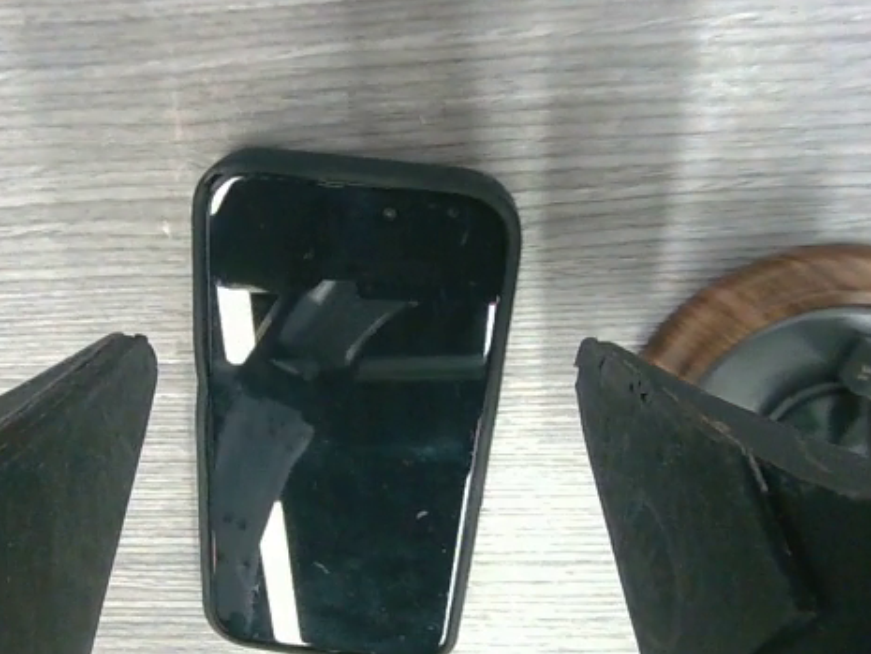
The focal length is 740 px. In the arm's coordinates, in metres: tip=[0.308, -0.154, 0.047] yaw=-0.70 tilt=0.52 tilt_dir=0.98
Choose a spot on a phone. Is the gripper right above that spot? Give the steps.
Phone: pixel (351, 430)
Where the gripper would land: (371, 304)
Gap right in the image ≈ -0.006 m
Gap up in the image ≈ -0.035 m
Image right, in the arm's axes = (cos(yaw), sin(yaw)) = (cos(-0.70), sin(-0.70)) = (0.765, -0.644)
Image up, in the arm's axes = (-sin(yaw), cos(yaw)) = (0.644, 0.765)
Move = gap right · image right + gap up · image up = -0.006 · (0.765, -0.644) + (-0.035) · (0.644, 0.765) = (-0.027, -0.023) m
Target = tip + move = (0.308, -0.154) + (-0.027, -0.023) = (0.281, -0.177) m
Distance to move = √((-0.027)² + (-0.023)²) = 0.035 m
Lined up (within 0.02 m)? 0.035 ≥ 0.02, so no
